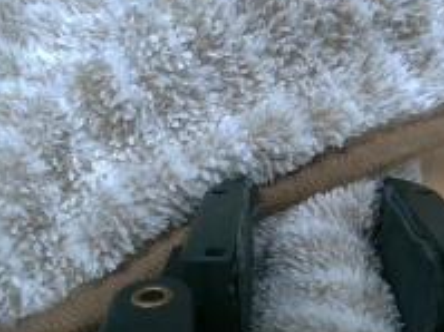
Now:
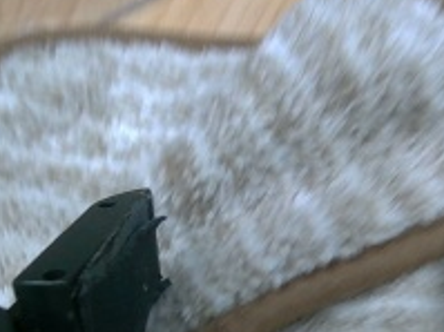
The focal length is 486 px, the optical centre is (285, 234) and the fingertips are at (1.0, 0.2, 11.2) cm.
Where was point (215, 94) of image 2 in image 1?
[131, 11]
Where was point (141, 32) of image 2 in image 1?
out of view
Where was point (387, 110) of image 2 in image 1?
[310, 23]
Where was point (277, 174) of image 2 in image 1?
[201, 95]
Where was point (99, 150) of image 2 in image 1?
[12, 72]
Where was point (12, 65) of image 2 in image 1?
out of view
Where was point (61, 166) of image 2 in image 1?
out of view
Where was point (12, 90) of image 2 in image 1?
out of view
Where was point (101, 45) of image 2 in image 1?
out of view
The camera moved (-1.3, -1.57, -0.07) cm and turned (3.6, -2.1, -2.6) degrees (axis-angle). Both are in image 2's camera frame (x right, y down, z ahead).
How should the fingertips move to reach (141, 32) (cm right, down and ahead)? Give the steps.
Match in image 1: out of view, so can't triangulate
Estimated depth ≈ 14.4 cm
Right of the camera = (x − centre x) × depth ÷ focal length = (141 − 285) × 14.4 ÷ 486 = -4.3 cm
Down from the camera = (y − centre y) × depth ÷ focal length = (32 − 234) × 14.4 ÷ 486 = -6.0 cm
Offset = (right, down, depth) − fingertips = (-4.3, -6.0, 14.4) − (1.0, 0.2, 11.2) = (-5.3, -6.2, 3.2) cm
If I closed now, would that point be between the fingertips? no
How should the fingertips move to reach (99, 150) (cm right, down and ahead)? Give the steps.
Match in image 1: (12, 72)
Lens distortion: small
With the camera's turn undone = (12, 72) rotated by (-3.6, 2.1, 2.6) degrees = (46, 97)
Parallax in x = 46 − 99 = -53 px
Pixels from centre = 46 − 285 = -239 px
Depth = (focal length × move right − pixels from centre × move ahead) ÷ parallax = (486 × (-1.3) − (-239) × (-0.07)) ÷ (-53) = (-631.8 − 16.73) ÷ (-53) = -648.53 ÷ (-53) = 12.2 cm
Right of the camera = (x − centre x) × depth ÷ focal length = (99 − 285) × 12.2 ÷ 486 = -4.7 cm
Down from the camera = (y − centre y) × depth ÷ focal length = (150 − 234) × 12.2 ÷ 486 = -2.1 cm
Offset = (right, down, depth) − fingertips = (-4.7, -2.1, 12.2) − (1.0, 0.2, 11.2) = (-5.7, -2.3, 1.0) cm
If I closed now, would that point be between the fingertips? no
